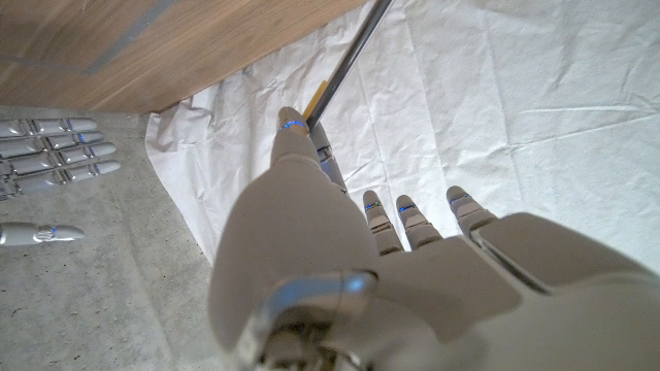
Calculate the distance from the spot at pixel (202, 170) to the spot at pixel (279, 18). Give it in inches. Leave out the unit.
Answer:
19.9
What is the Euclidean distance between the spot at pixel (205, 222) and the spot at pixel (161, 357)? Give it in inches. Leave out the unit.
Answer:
15.3
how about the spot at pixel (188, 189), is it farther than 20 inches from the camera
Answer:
Yes.
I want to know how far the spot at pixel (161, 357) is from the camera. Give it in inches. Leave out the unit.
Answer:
27.3
